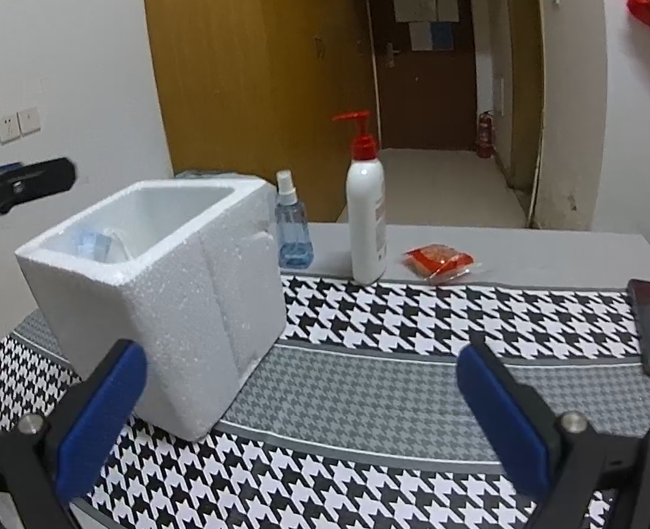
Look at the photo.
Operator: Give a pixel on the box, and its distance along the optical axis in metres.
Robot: x=190, y=296, 0.24 m
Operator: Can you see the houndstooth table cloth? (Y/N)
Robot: Y
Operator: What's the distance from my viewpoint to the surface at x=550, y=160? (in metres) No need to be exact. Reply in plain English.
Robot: The camera depth at the surface at x=550, y=160 is 1.66 m.
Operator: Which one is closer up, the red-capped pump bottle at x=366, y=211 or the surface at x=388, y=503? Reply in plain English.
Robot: Between the red-capped pump bottle at x=366, y=211 and the surface at x=388, y=503, the one that comes first in depth is the surface at x=388, y=503.
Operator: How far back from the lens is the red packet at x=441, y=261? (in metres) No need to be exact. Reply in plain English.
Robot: The range from the camera to the red packet at x=441, y=261 is 0.44 m.
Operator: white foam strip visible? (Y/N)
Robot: N
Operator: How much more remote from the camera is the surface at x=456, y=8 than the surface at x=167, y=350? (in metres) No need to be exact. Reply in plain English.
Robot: Seen from the camera, the surface at x=456, y=8 lies further off than the surface at x=167, y=350 by about 2.66 m.
